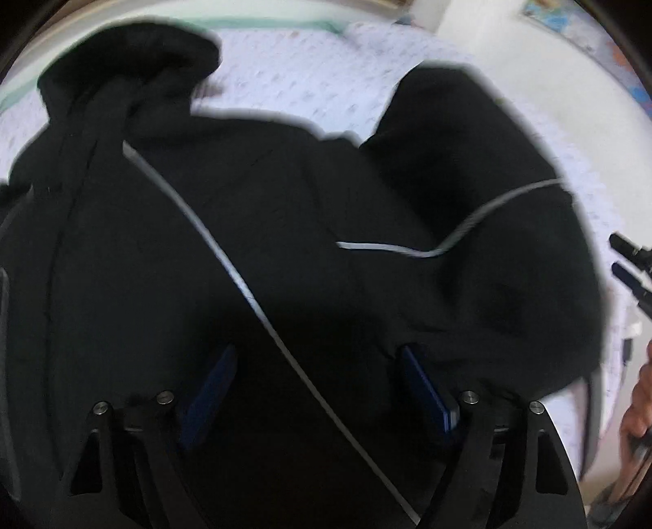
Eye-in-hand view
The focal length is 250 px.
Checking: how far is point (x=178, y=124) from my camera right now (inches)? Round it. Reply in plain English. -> Relative to the camera, point (x=178, y=124) sits at a depth of 6 inches.
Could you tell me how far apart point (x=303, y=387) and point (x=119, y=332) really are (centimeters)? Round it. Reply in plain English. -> From point (x=303, y=387) to point (x=119, y=332) it is 10 centimeters.
